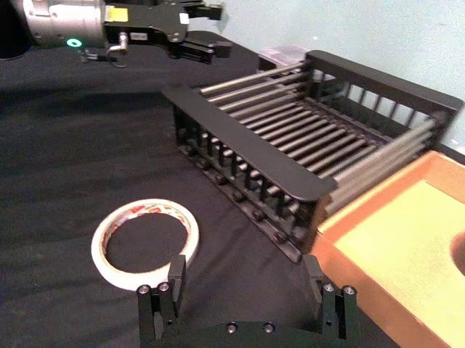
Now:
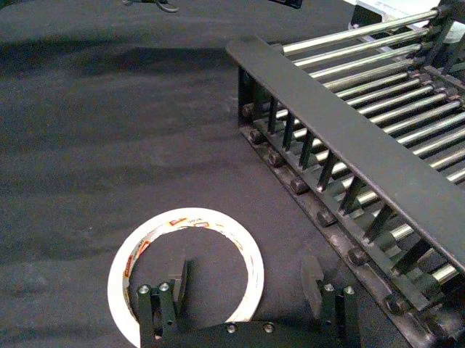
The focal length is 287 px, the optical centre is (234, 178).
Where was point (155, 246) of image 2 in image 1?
[123, 227]
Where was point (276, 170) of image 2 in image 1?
[205, 171]
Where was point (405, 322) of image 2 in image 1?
[286, 247]
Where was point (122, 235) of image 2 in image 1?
[97, 223]
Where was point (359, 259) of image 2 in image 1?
[258, 215]
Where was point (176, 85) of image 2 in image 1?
[127, 120]
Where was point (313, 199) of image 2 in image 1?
[230, 187]
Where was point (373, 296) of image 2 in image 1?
[268, 236]
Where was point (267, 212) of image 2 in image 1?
[200, 198]
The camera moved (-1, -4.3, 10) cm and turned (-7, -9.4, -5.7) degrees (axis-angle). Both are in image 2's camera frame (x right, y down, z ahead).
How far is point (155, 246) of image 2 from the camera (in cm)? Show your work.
Match in image 1: (123, 227)
Lens distortion: small
With the camera's turn undone = (123, 227) rotated by (7, 9.4, 5.7) degrees = (173, 182)
Parallax in y = 182 − 246 = -64 px
Pixels from centre = 182 − 178 = 4 px
Depth = (focal length × move down − pixels from centre × move ahead) ÷ parallax = (287 × (-4.3) − 4 × 10) ÷ (-64) = (-1234.1 − 40) ÷ (-64) = -1274.1 ÷ (-64) = 19.9 cm
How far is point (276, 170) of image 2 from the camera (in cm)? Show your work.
Match in image 1: (205, 171)
Lens distortion: small
With the camera's turn undone = (205, 171) rotated by (7, 9.4, 5.7) degrees = (255, 135)
Parallax in y = 135 − 170 = -35 px
Pixels from centre = 135 − 178 = -43 px
Depth = (focal length × move down − pixels from centre × move ahead) ÷ parallax = (287 × (-4.3) − (-43) × 10) ÷ (-35) = (-1234.1 − (-430)) ÷ (-35) = -804.1 ÷ (-35) = 23.0 cm
